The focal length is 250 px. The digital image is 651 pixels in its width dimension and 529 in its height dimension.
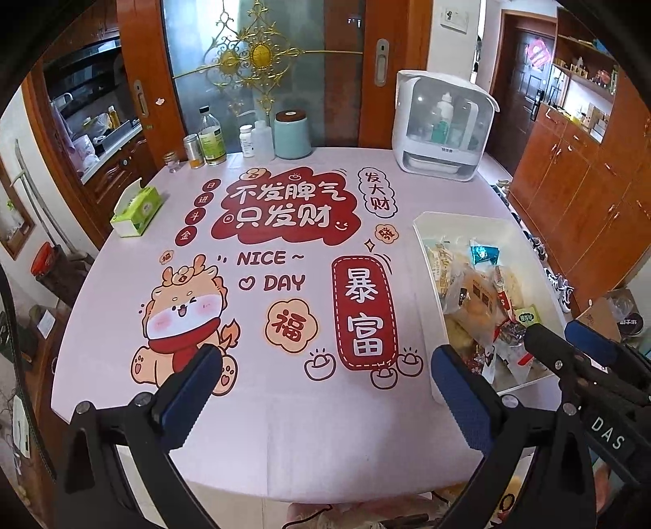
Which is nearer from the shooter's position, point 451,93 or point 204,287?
point 204,287

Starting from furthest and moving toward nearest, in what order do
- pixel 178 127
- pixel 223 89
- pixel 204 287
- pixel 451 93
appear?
pixel 178 127
pixel 223 89
pixel 451 93
pixel 204 287

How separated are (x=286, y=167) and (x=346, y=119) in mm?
268

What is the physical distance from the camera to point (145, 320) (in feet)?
1.209

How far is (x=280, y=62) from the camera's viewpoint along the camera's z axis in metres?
0.518

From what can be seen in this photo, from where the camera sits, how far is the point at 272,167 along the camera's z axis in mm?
647

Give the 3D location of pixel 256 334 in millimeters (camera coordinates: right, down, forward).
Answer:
(-102, 89, 362)

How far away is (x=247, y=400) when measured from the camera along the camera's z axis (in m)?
0.302

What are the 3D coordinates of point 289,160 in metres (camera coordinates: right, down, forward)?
(-0.101, -0.334, 0.671)

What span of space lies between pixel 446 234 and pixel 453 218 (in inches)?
1.54

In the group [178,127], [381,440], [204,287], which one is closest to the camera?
[381,440]

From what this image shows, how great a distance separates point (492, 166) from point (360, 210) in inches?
108.88

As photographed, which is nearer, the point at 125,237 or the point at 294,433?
the point at 294,433

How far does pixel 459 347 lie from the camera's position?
1.035 ft

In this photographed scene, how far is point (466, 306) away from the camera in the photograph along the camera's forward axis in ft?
0.912

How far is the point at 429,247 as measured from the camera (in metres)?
0.410

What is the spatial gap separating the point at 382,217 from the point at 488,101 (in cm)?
45.1

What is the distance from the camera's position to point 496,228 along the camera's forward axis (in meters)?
0.411

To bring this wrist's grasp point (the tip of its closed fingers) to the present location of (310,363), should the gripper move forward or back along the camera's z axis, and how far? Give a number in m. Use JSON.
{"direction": "forward", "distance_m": 0.206}

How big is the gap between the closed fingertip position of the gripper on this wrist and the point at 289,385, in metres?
0.224

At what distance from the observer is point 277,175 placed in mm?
621

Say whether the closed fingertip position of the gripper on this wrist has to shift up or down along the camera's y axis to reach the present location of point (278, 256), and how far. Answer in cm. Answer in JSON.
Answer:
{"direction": "up", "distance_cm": 7.0}

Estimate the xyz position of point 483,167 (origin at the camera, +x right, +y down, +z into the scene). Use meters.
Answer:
(1.773, -1.196, 2.171)

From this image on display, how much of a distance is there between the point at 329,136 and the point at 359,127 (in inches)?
4.13

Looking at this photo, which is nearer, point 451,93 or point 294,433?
point 294,433

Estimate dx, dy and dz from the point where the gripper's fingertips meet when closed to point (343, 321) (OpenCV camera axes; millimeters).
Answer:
(30, 34, 245)

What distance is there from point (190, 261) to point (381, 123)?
0.673 metres
